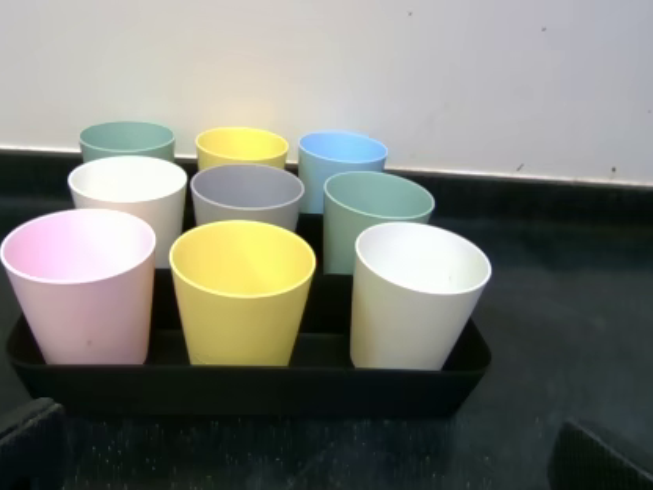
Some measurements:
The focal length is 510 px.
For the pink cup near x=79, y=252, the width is 6.3 centimetres.
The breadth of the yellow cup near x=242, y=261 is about 6.4 centimetres.
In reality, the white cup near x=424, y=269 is 6.2 centimetres wide.
